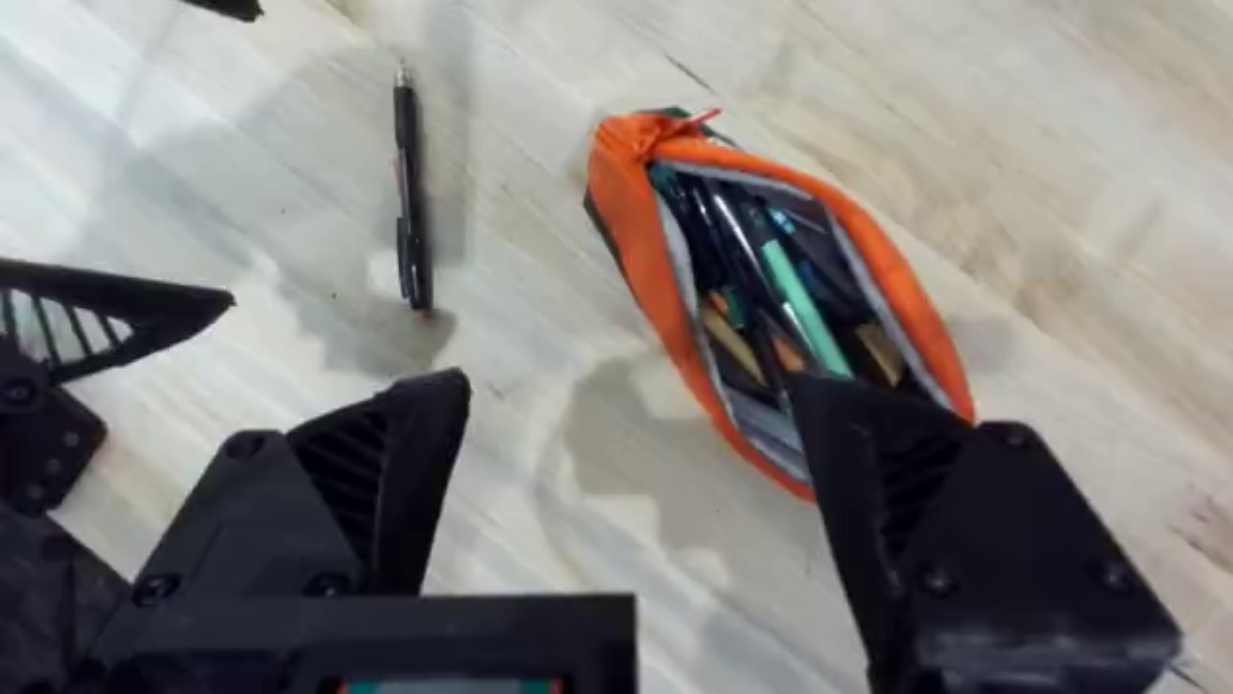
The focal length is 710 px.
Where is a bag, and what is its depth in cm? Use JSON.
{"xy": [655, 174], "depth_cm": 30.8}
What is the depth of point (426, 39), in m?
0.41
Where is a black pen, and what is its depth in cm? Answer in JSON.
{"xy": [411, 193], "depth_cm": 40.4}
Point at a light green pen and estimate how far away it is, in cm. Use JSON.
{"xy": [794, 299], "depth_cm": 34.7}
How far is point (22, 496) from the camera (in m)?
0.43
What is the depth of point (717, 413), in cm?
30.9
